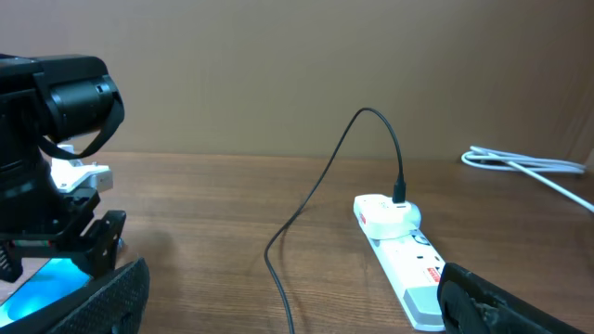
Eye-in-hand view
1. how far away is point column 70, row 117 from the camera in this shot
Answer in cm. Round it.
roughly 25 cm
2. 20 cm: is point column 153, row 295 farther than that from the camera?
yes
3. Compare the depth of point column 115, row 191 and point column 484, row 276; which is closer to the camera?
point column 484, row 276
